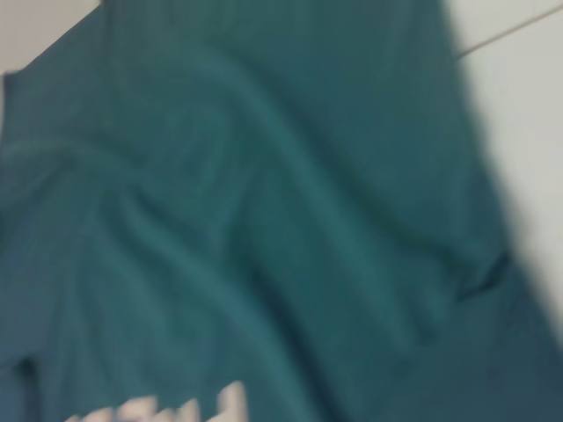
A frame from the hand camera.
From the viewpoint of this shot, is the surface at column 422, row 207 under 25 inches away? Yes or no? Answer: yes
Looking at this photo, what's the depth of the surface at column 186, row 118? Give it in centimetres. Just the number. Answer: 45.0
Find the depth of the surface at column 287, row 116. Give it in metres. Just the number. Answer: 0.381
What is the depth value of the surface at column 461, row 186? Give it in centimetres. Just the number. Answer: 28.7
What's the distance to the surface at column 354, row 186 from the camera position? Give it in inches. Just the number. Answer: 12.8
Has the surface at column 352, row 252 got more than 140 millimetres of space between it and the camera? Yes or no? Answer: yes
